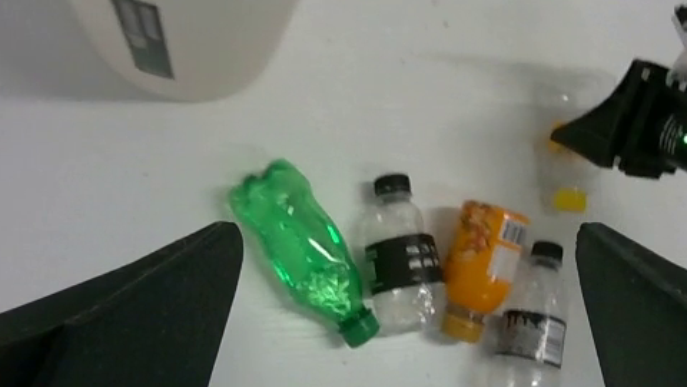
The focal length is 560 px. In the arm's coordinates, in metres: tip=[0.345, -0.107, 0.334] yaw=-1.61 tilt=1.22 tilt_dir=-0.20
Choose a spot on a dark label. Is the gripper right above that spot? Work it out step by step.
Dark label: pixel (404, 261)
Spot straight below the gripper: (260, 310)
Error right in the image: about 0.102 m
Error up in the image: about 0.037 m
Image right, in the arm's axes = (cos(yaw), sin(yaw)) = (cos(-1.61), sin(-1.61)) = (-0.039, -0.999)
Image up, in the arm's axes = (-sin(yaw), cos(yaw)) = (0.999, -0.039)
Move = error right * image right + error up * image up = 0.102 * (-0.039, -0.999) + 0.037 * (0.999, -0.039) = (0.033, -0.103) m
New position = tip + move = (0.345, -0.107) + (0.033, -0.103) = (0.378, -0.210) m
Distance to move = sqrt(0.033^2 + (-0.103)^2) = 0.108 m
Lined up (within 0.02 m)? 0.108 >= 0.02, so no
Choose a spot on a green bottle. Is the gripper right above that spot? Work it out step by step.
Green bottle: pixel (305, 250)
Spot straight below the gripper: (260, 310)
Error right in the image: about 0.026 m
Error up in the image: about 0.044 m
Image right, in the arm's axes = (cos(yaw), sin(yaw)) = (cos(-1.61), sin(-1.61)) = (-0.039, -0.999)
Image up, in the arm's axes = (-sin(yaw), cos(yaw)) = (0.999, -0.039)
Move = error right * image right + error up * image up = 0.026 * (-0.039, -0.999) + 0.044 * (0.999, -0.039) = (0.043, -0.028) m
New position = tip + move = (0.345, -0.107) + (0.043, -0.028) = (0.388, -0.135) m
Distance to move = sqrt(0.043^2 + (-0.028)^2) = 0.051 m
Lined up (within 0.02 m)? 0.051 >= 0.02, so no
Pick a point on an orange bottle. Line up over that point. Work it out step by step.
Orange bottle: pixel (480, 265)
Spot straight below the gripper: (260, 310)
Error right in the image: about 0.169 m
Error up in the image: about 0.037 m
Image right, in the arm's axes = (cos(yaw), sin(yaw)) = (cos(-1.61), sin(-1.61)) = (-0.039, -0.999)
Image up, in the arm's axes = (-sin(yaw), cos(yaw)) = (0.999, -0.039)
Move = error right * image right + error up * image up = 0.169 * (-0.039, -0.999) + 0.037 * (0.999, -0.039) = (0.030, -0.170) m
New position = tip + move = (0.345, -0.107) + (0.030, -0.170) = (0.375, -0.277) m
Distance to move = sqrt(0.030^2 + (-0.170)^2) = 0.173 m
Lined up before moving (within 0.02 m)? 0.173 >= 0.02, so no
